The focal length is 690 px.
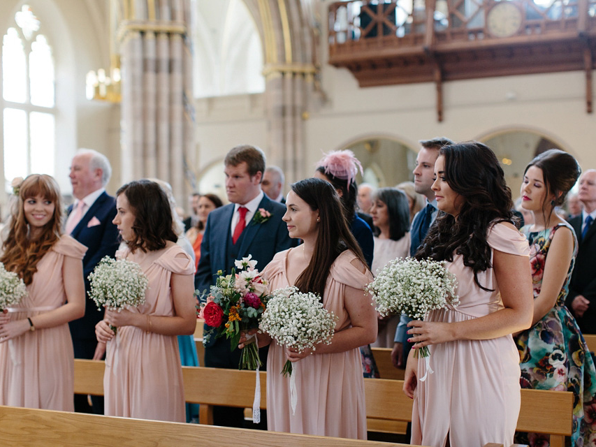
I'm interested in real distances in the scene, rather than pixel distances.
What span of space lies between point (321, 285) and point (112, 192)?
61.1 feet

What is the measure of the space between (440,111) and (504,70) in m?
1.50

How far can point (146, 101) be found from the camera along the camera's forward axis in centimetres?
1152

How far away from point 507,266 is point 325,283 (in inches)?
28.6

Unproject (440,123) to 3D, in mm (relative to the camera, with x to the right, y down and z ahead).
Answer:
(3026, -2113, 14659)

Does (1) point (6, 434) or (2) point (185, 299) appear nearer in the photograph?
(1) point (6, 434)

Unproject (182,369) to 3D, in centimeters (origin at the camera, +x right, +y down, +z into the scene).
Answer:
(-63, 80, 379)

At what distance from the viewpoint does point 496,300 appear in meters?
2.55

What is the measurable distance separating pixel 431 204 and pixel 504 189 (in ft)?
3.12

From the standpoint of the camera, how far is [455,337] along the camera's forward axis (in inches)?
95.2

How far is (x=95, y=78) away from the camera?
594 inches

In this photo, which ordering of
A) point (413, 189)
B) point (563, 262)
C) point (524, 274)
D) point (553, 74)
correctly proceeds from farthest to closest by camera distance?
point (553, 74)
point (413, 189)
point (563, 262)
point (524, 274)

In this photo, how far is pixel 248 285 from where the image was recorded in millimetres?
2705

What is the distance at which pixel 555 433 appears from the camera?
3.07 m

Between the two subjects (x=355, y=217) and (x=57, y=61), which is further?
(x=57, y=61)

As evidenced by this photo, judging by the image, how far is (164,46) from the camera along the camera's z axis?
38.0ft

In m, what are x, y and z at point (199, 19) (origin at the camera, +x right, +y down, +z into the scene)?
(-3.06, -6.35, 21.47)

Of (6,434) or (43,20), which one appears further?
(43,20)

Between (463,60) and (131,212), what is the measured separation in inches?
474

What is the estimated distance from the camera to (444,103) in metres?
14.6

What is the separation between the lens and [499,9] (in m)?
13.6

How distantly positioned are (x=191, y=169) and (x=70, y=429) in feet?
31.3

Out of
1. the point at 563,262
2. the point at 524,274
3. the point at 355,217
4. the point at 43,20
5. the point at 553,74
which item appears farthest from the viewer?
the point at 43,20
